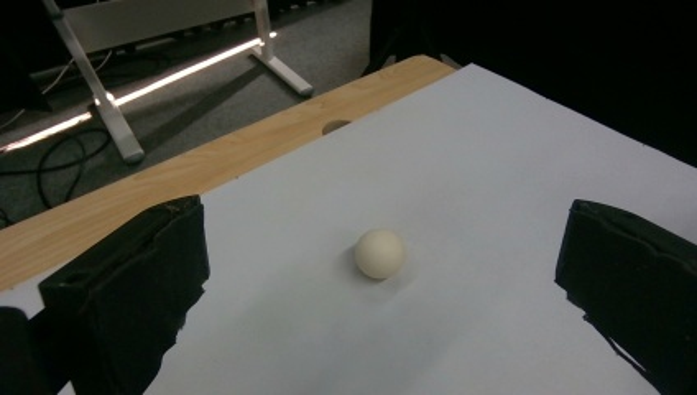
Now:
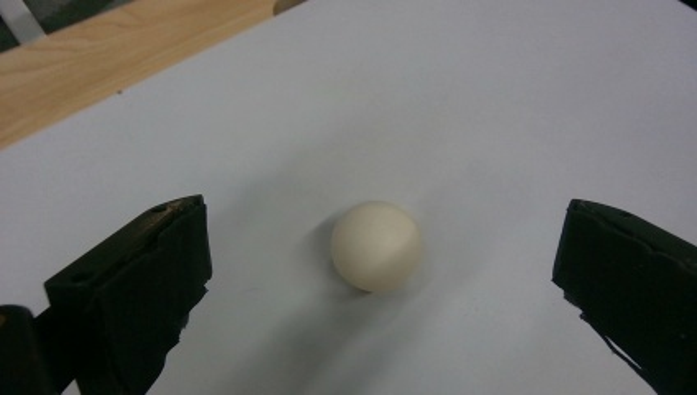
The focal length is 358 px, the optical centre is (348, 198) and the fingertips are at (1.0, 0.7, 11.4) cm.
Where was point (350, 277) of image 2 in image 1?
[364, 270]
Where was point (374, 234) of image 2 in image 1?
[377, 243]
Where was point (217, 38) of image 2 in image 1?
[288, 148]
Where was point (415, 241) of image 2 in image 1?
[400, 248]
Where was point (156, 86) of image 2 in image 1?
[257, 174]
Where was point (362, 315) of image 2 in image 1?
[370, 295]
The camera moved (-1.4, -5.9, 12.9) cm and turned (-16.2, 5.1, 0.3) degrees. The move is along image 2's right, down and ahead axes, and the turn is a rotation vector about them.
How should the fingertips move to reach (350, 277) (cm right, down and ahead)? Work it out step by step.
Match in image 1: (364, 270)
Lens distortion: small
Corrected for the turn = (364, 270) rotated by (16.2, -5.1, -0.3) degrees = (332, 168)
Shift in y = 168 − 277 = -109 px
Pixels from centre = 168 − 198 = -30 px
Depth = (focal length × move down − pixels from centre × move ahead) ÷ shift = (358 × (-5.9) − (-30) × 12.9) ÷ (-109) = (-2112.2 − (-387)) ÷ (-109) = -1725.2 ÷ (-109) = 15.8 cm
Right of the camera = (x − centre x) × depth ÷ focal length = (350 − 348) × 15.8 ÷ 358 = 0.1 cm
Down from the camera = (y − centre y) × depth ÷ focal length = (277 − 198) × 15.8 ÷ 358 = 3.5 cm
Offset = (right, down, depth) − fingertips = (0.1, 3.5, 15.8) − (1.0, 0.7, 11.4) = (-0.9, 2.8, 4.4) cm
Between the fingers? no
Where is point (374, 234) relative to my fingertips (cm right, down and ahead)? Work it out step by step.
Match in image 1: (377, 243)
Lens distortion: small
Corrected for the turn = (377, 243) rotated by (16.2, -5.1, -0.3) degrees = (345, 141)
Shift in y = 141 − 234 = -93 px
Pixels from centre = 141 − 198 = -57 px
Depth = (focal length × move down − pixels from centre × move ahead) ÷ shift = (358 × (-5.9) − (-57) × 12.9) ÷ (-93) = (-2112.2 − (-735.3)) ÷ (-93) = -1376.9 ÷ (-93) = 14.8 cm
Right of the camera = (x − centre x) × depth ÷ focal length = (374 − 348) × 14.8 ÷ 358 = 1.1 cm
Down from the camera = (y − centre y) × depth ÷ focal length = (234 − 198) × 14.8 ÷ 358 = 1.5 cm
Offset = (right, down, depth) − fingertips = (1.1, 1.5, 14.8) − (1.0, 0.7, 11.4) = (0.1, 0.8, 3.4) cm
Between the fingers? no
